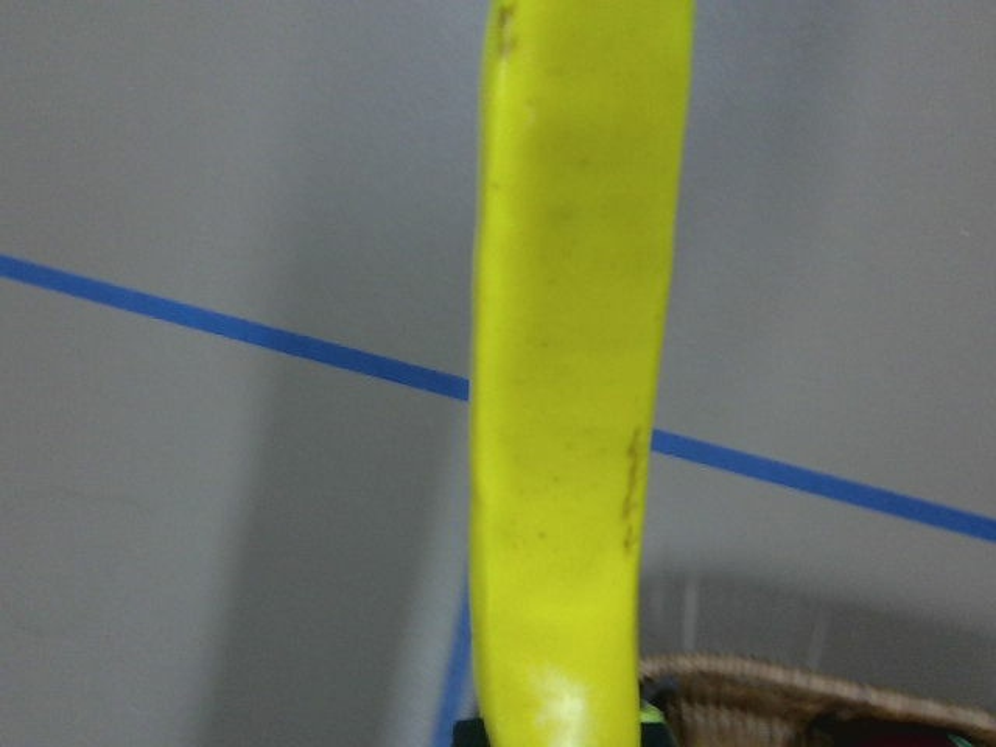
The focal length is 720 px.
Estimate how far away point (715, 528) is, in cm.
32.9
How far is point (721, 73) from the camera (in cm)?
32.5
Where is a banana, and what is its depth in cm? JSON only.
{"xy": [585, 77], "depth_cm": 11.2}
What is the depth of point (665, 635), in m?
0.331
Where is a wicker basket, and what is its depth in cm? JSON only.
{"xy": [721, 701], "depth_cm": 32.9}
